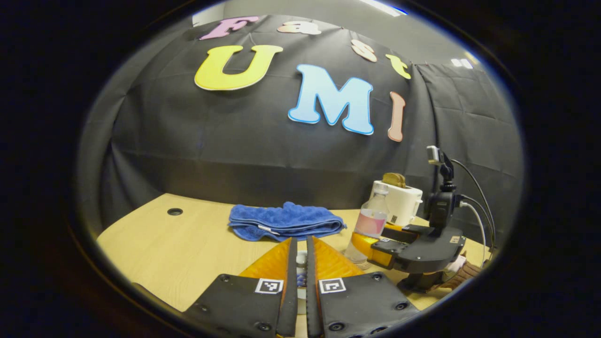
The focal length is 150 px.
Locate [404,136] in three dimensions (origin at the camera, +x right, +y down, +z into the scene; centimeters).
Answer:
(48.5, -19.2, 57.1)

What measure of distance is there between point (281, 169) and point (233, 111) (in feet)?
1.001

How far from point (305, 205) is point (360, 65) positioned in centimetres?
82.2

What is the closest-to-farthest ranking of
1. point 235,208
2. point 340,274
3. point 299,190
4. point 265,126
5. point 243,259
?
1. point 340,274
2. point 243,259
3. point 235,208
4. point 265,126
5. point 299,190

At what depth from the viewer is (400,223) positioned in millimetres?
427

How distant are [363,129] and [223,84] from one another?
59.6cm

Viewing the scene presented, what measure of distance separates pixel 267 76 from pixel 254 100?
13.8cm

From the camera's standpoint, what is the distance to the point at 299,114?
0.525 m

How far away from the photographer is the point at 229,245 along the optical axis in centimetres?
29.7

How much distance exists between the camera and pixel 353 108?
0.549m

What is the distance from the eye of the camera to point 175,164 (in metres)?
0.429

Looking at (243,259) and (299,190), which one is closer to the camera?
(243,259)

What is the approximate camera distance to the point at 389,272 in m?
0.227

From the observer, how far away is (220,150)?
47.4 cm

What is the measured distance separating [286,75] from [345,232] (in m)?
0.702

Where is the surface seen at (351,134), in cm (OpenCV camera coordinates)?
(20.7, -17.6, 57.7)

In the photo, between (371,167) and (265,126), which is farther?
(371,167)

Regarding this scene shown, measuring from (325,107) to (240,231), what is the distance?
57.1cm

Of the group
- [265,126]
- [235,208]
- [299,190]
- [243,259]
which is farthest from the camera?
[299,190]

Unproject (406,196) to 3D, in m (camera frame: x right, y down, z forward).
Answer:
(0.353, 0.093, 0.412)

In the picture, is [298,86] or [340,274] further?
[298,86]

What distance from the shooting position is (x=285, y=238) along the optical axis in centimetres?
37.3

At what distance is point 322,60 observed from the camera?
1.637 ft
